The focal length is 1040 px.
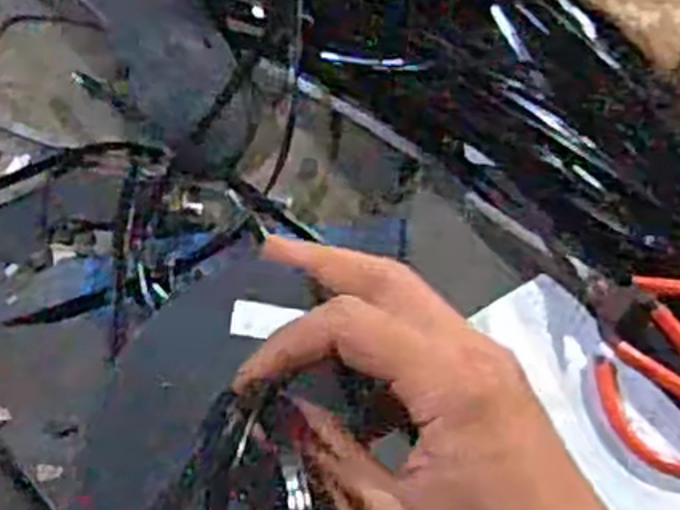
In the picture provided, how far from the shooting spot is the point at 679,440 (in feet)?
2.020

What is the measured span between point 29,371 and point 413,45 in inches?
12.11

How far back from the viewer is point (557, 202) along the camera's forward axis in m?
0.640

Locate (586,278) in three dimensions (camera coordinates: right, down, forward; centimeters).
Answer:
(14.8, 1.5, 62.8)

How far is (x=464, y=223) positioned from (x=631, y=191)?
10.2cm

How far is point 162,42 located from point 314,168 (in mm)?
123

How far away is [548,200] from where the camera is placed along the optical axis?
64.0 centimetres

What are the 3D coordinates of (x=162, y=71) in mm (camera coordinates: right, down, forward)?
(-111, -114, 643)

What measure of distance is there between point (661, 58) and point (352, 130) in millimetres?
195

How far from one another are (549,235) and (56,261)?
0.299 metres

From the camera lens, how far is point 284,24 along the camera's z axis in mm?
643

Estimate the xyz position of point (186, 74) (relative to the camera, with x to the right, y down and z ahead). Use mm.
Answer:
(-96, -112, 642)

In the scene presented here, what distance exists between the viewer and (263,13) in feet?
2.106

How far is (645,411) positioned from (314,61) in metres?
0.293

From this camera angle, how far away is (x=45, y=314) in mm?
610

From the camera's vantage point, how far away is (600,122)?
2.118ft

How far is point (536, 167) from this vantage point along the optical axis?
64.5cm

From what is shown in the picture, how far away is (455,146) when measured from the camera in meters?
0.651
